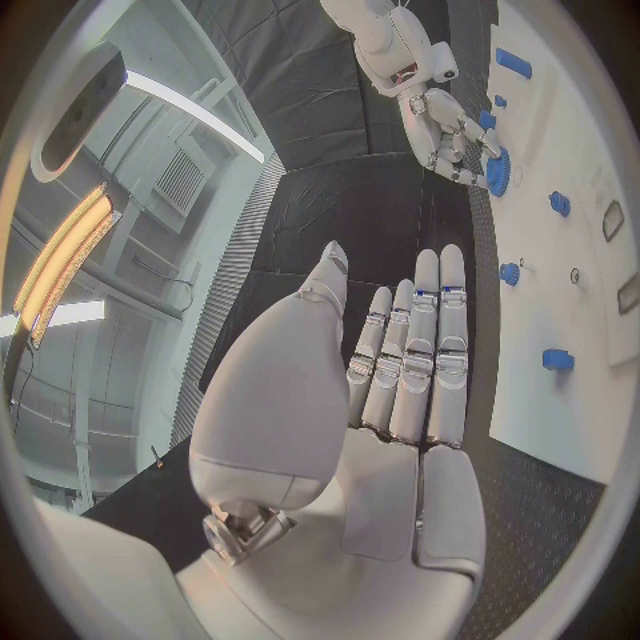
Q: point (423, 234) or point (326, 182) nearer to camera
Answer in a sentence.
A: I'd say point (423, 234).
Q: Is point (203, 164) farther from the camera than point (287, 195), or is it the other way around? Tell me briefly.
A: Looks like point (203, 164).
Q: what is distance of point (291, 263) to the camera
[mm] Tell me briefly.
A: Maybe 1001 millimeters.
Q: I'd like the distance from the camera to point (210, 266). [mm] Tell me briefly.
A: Around 1518 millimeters.
Q: How far is point (176, 454) to point (287, 195) in mm? Answer in a sentence.
A: I get 1358 millimeters.
Q: Depth estimate for point (176, 454), please. [mm] Answer in a sentence.
A: It's roughly 530 millimeters from the lens.
